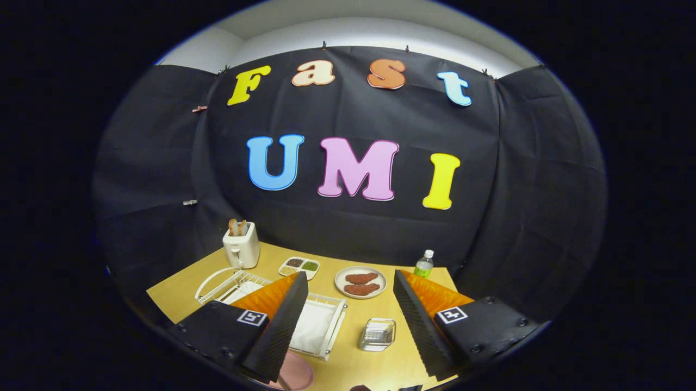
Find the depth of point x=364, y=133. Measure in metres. ~0.746 metres
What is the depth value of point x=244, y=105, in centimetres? ~72.7 centimetres
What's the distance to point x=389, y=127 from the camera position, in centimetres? ~73.1 centimetres
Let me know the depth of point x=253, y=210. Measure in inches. ~34.4 inches
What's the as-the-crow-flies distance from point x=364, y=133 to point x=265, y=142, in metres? ~0.495 metres
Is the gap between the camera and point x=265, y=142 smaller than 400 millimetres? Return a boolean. false
